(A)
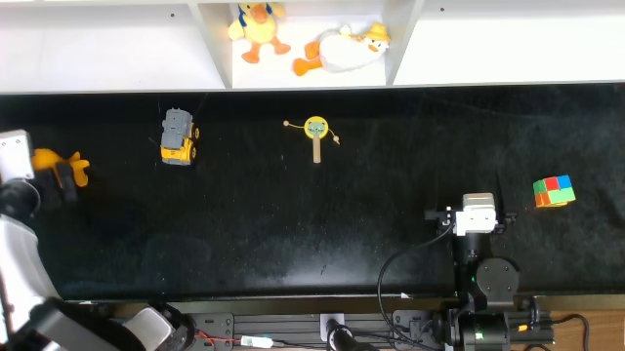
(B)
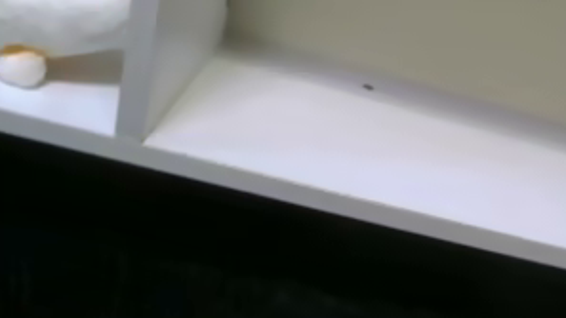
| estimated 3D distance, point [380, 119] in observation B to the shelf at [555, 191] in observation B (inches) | 5.0 |
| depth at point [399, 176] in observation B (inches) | 13.8 |
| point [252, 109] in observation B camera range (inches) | 15.4 |
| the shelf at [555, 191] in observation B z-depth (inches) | 14.8 |
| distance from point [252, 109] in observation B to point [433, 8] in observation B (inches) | 7.4 |
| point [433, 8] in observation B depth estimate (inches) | 19.1 |
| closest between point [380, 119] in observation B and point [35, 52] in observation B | point [35, 52] in observation B |
